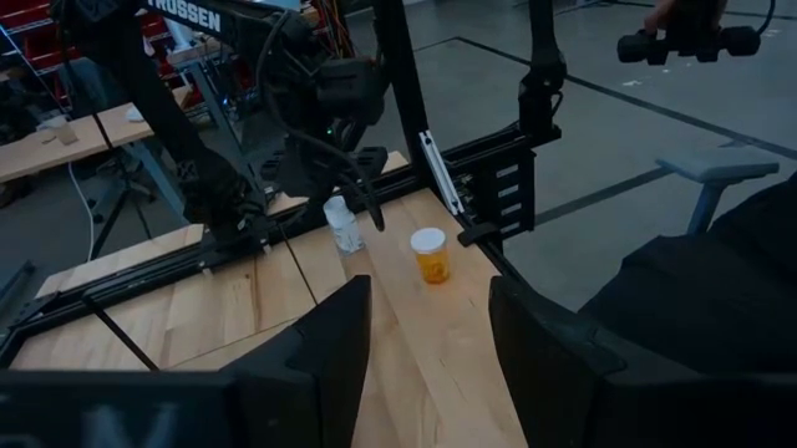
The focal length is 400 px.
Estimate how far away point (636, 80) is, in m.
2.874
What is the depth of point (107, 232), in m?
2.877
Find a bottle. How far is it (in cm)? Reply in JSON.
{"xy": [341, 219], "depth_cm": 60.1}
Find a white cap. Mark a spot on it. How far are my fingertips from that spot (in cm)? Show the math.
Where the fingertips would meet: pixel (438, 298), depth ≈ 11.0 cm
White cap: pixel (427, 242), depth ≈ 52.2 cm
Ahead = object depth − fingertip depth = 52.2 − 11.0 = 41.2 cm
Right of the fingertips ≈ 2.4 cm
Down from the fingertips ≈ 0.0 cm
Total distance = √(ahead² + right² + down²) = √(41.2² + 2.4² + 0.0²) = 41.3 cm
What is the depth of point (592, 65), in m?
3.279
